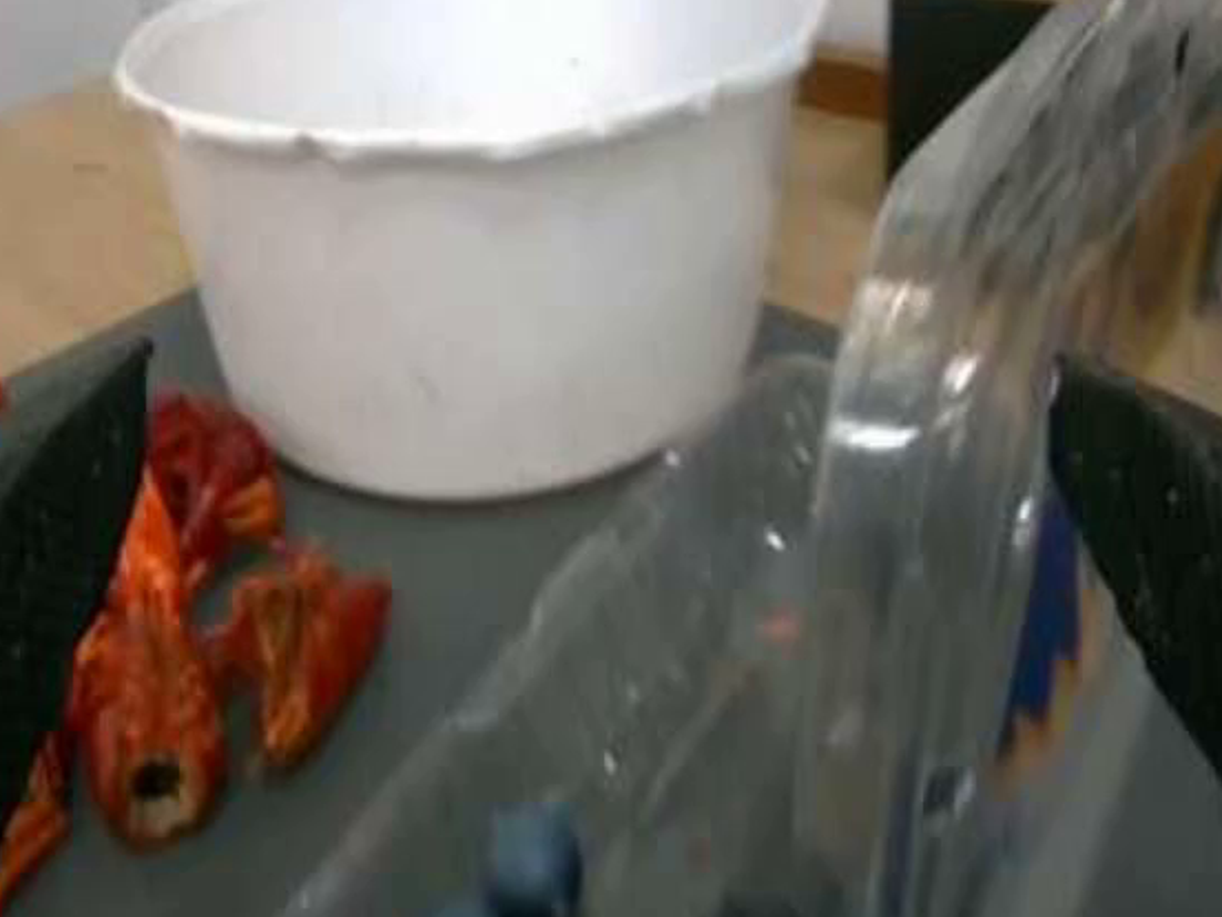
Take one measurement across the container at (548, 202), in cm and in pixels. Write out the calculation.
Physical size ≈ 17.0 cm
Edges: (194, 259), (779, 165)
Size in pixels = √((779 − 194)² + (259 − 165)²) = 593 px
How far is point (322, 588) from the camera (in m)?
0.255
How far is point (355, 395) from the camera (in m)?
0.301
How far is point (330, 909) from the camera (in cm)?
21.0
